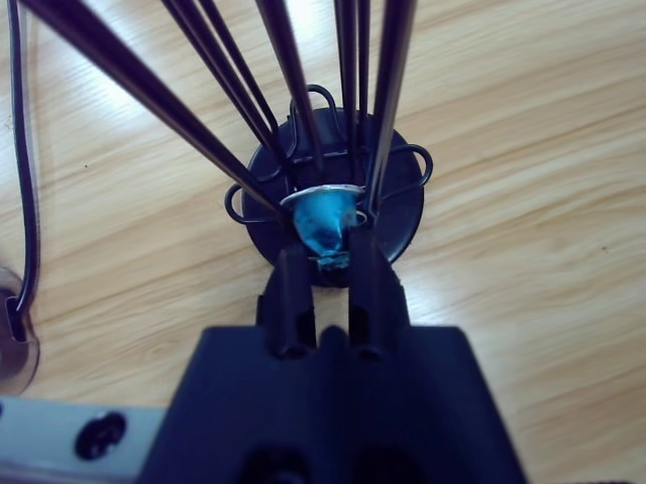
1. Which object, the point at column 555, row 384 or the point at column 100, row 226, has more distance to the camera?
the point at column 100, row 226
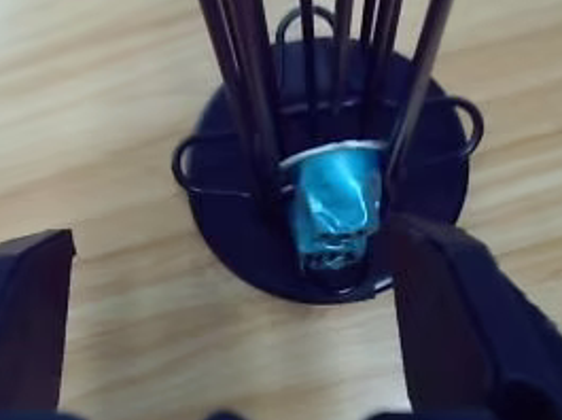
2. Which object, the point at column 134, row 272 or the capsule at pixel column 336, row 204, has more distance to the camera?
the point at column 134, row 272
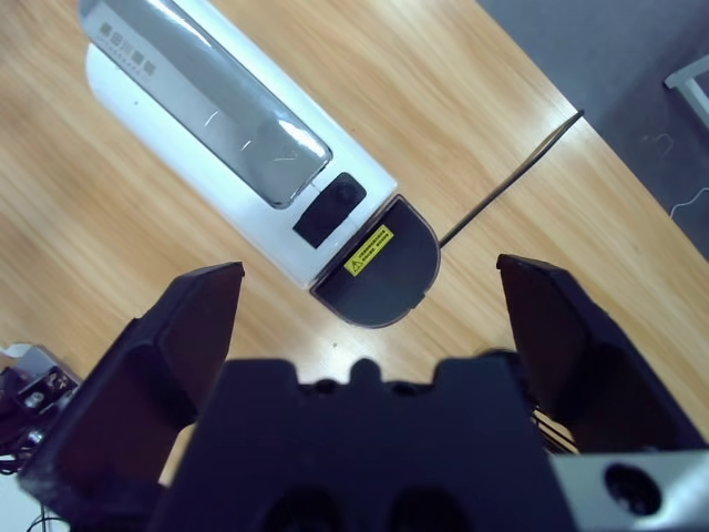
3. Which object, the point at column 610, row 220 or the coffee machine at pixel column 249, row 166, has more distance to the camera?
the point at column 610, row 220
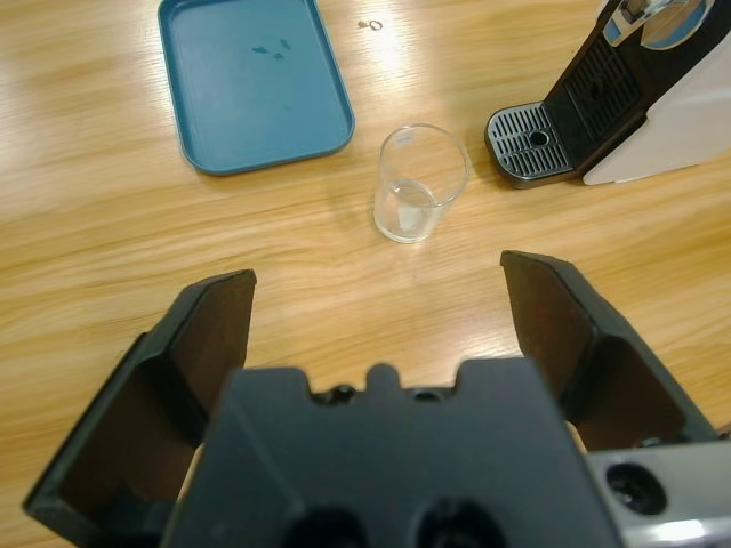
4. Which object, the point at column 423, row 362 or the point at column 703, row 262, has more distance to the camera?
the point at column 703, row 262
